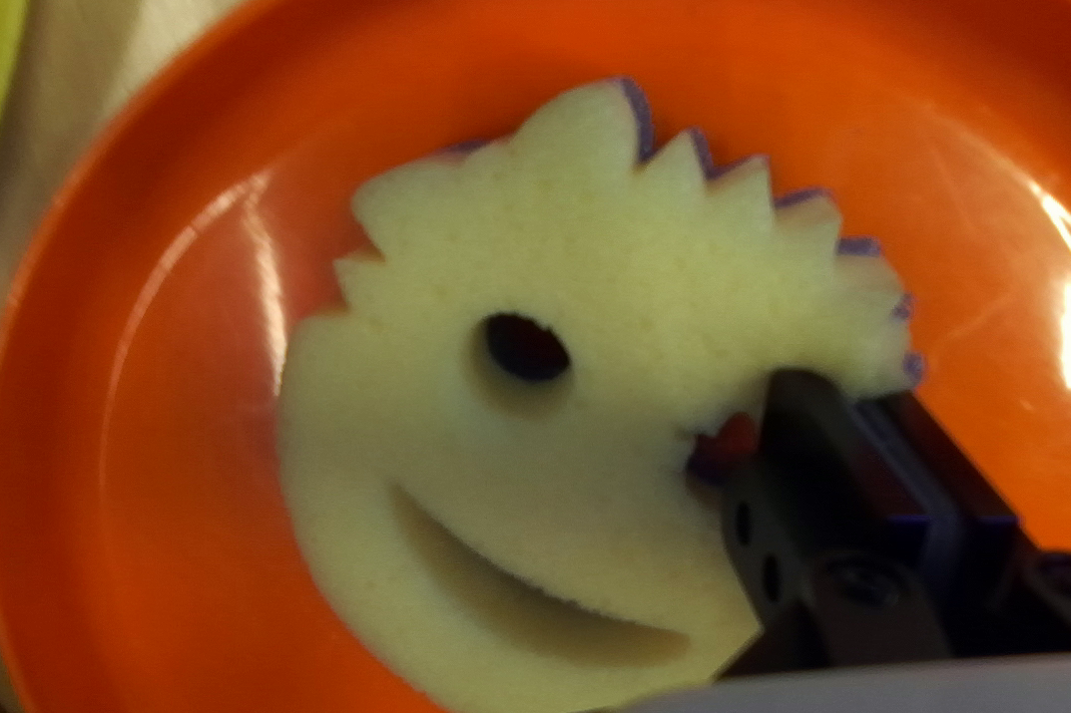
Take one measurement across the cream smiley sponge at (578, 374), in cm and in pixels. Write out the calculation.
Real span ≈ 9.7 cm
Edge pixels: (395, 671), (709, 164)
Span in the image = √((709 − 395)² + (671 − 164)²) = 596 px
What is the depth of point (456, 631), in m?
0.179
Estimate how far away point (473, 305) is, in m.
0.159
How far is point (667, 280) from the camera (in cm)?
14.9
